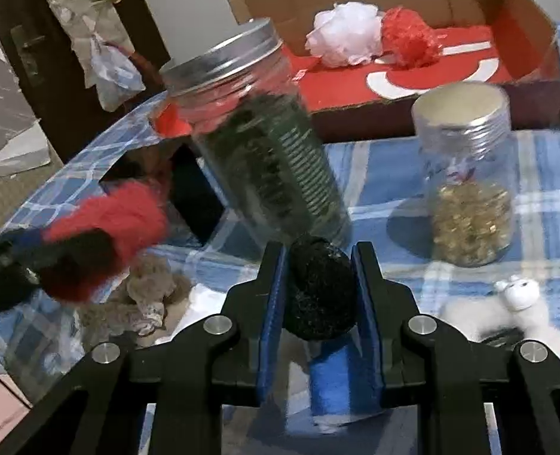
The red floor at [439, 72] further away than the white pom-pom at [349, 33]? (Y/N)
N.
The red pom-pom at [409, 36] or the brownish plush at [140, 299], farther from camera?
The red pom-pom is the farther one.
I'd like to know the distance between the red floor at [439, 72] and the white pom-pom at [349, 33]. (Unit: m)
That's roughly 0.116m.
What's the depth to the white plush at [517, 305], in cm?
Somewhere near 12.0cm.
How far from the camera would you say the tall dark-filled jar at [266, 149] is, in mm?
Close to 157mm.
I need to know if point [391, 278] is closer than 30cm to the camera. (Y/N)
Y.
